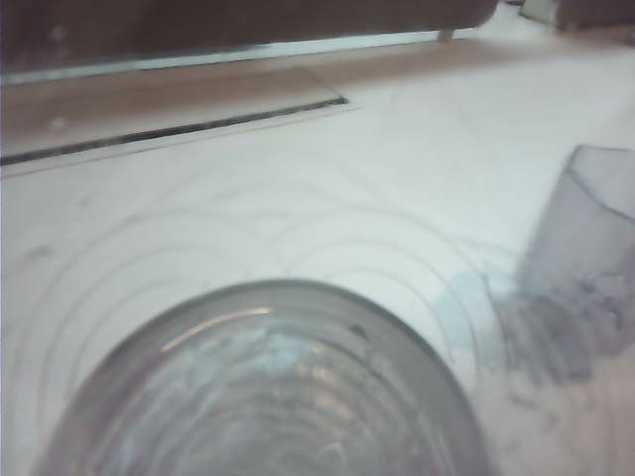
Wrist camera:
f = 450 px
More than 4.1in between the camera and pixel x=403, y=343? Yes.
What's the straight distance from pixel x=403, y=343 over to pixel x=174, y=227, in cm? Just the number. 16.3
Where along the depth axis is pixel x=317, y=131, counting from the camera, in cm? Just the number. 43.2
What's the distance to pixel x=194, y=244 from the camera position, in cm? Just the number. 28.4
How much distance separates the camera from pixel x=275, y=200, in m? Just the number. 0.333
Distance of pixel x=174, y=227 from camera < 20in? Yes.
